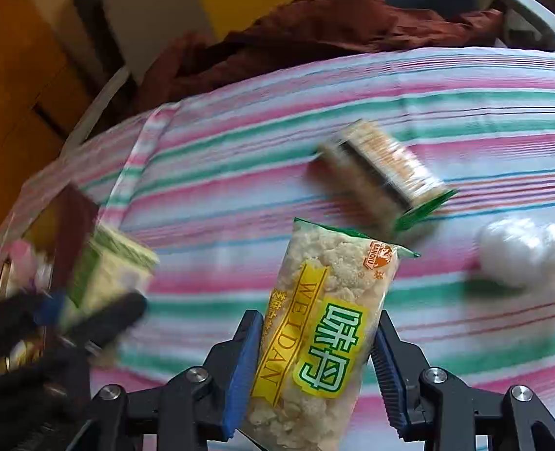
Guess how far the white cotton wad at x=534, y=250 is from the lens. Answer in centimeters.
11.5 cm
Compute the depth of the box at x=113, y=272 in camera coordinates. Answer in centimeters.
12.9 cm
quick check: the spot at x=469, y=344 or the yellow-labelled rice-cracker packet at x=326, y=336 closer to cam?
the yellow-labelled rice-cracker packet at x=326, y=336
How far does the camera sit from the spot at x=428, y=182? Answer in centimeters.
17.6 cm
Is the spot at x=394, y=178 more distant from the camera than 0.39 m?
no
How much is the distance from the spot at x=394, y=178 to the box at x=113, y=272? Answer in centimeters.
17.5 cm
